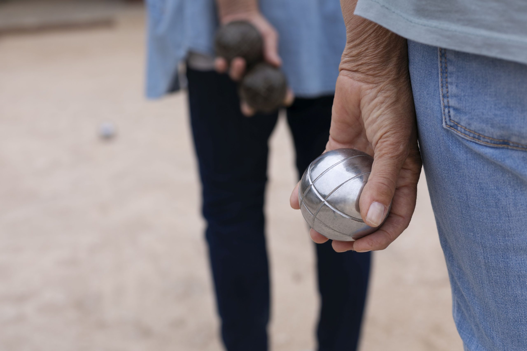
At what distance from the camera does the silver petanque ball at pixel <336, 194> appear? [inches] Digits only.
23.7
